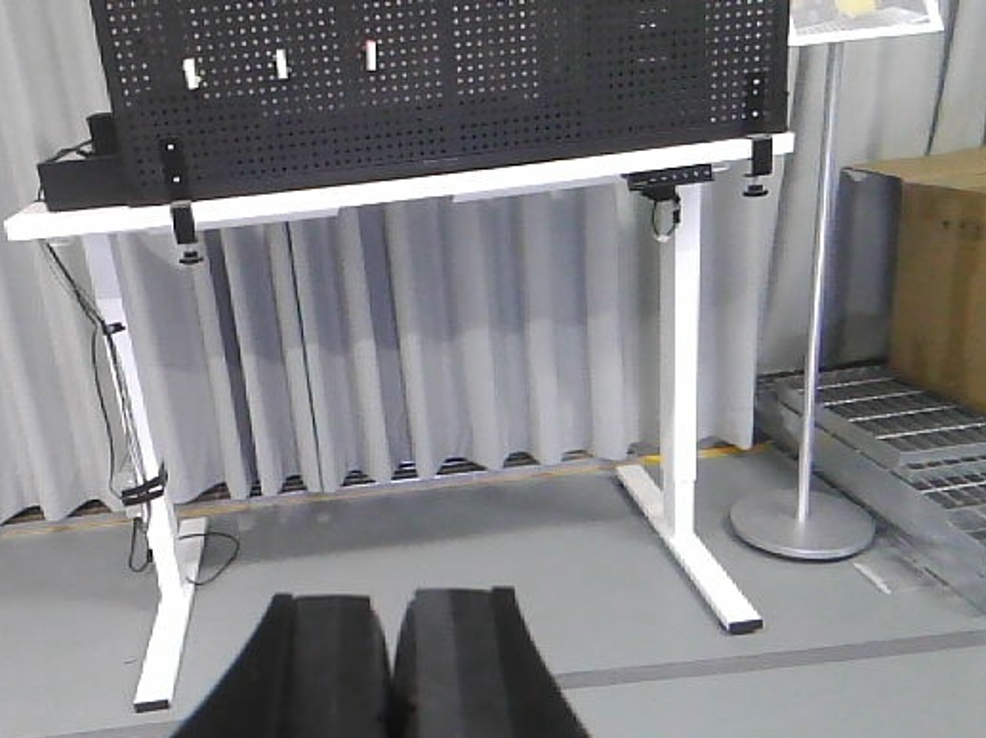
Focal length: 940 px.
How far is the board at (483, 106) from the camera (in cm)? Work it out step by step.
Physical size: about 98.0 cm
Edges: (111, 106), (786, 106)
Size in pixels = 786 - 111 = 675 px
Distance from the camera = focal length * physical size / size in pixels = 940 * 98.0 / 675 = 136.5 cm
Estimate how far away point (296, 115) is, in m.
1.36
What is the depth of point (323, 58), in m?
1.34
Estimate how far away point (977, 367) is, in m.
1.92
